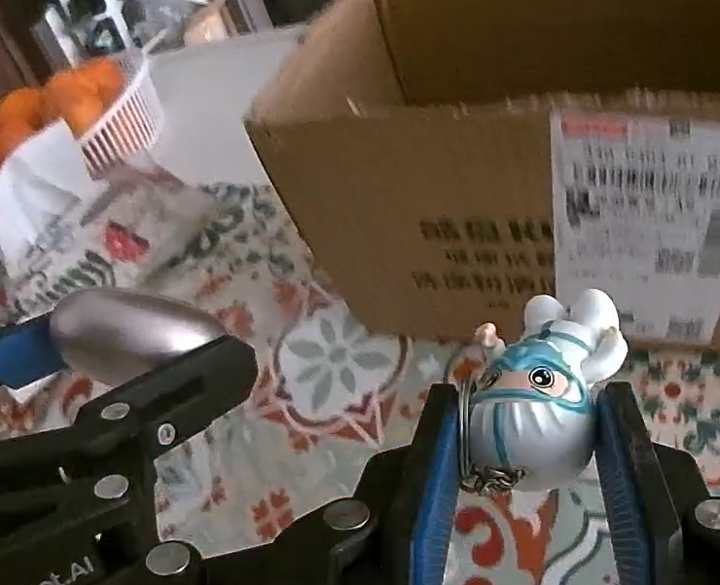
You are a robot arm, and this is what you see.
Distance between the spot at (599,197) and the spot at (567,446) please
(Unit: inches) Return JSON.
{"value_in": 4.9}
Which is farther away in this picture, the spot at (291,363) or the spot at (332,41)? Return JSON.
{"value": "spot at (291,363)"}
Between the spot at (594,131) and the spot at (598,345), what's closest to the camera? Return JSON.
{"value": "spot at (598,345)"}
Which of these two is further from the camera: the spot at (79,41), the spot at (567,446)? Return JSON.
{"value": "spot at (79,41)"}
